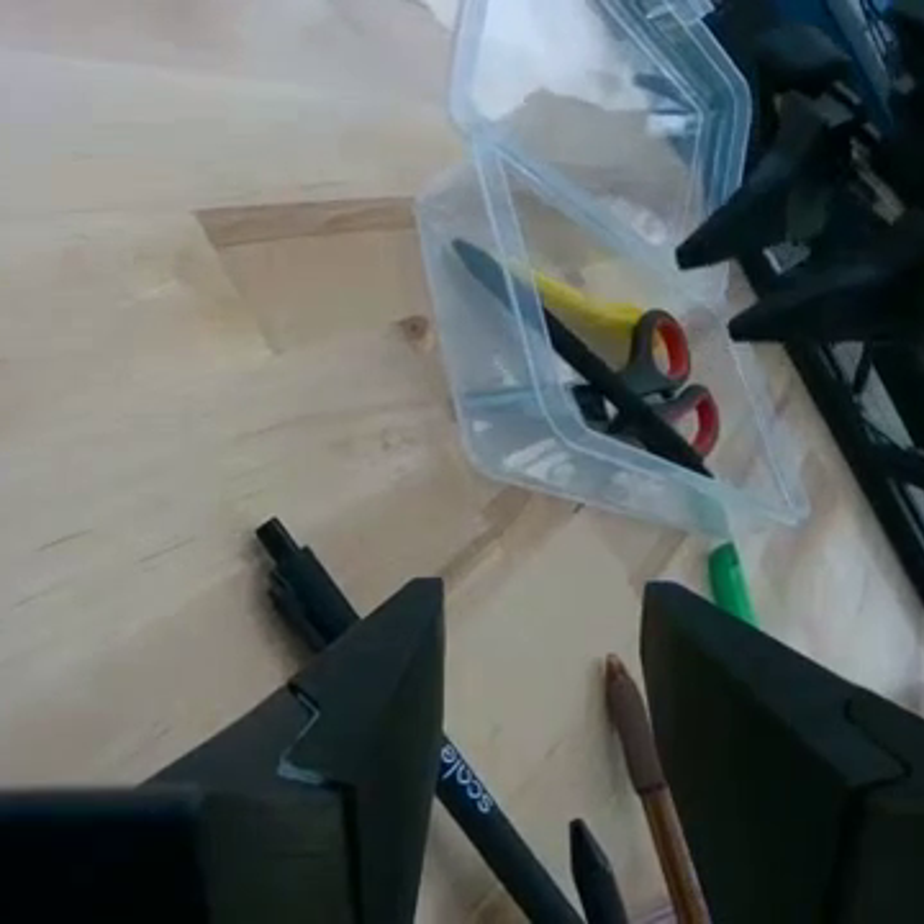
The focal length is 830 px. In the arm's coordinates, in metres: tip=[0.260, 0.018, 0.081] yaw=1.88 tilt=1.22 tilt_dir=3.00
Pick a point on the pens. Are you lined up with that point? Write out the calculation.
Pens: pixel (311, 589)
Spot straight below the gripper: (158, 759)
Error right in the image ≈ 0.022 m
Error up in the image ≈ 0.042 m
Image right, in the arm's axes = (cos(yaw), sin(yaw)) = (cos(1.88), sin(1.88)) = (-0.304, 0.953)
Image up, in the arm's axes = (-sin(yaw), cos(yaw)) = (-0.953, -0.304)
Move = error right * image right + error up * image up = 0.022 * (-0.304, 0.953) + 0.042 * (-0.953, -0.304) = (-0.047, 0.008) m
Goal = tip + move = (0.260, 0.018) + (-0.047, 0.008) = (0.213, 0.026) m
Length of the move = sqrt((-0.047)^2 + 0.008^2) = 0.048 m
Lined up (within 0.02 m)? 0.048 >= 0.02, so no
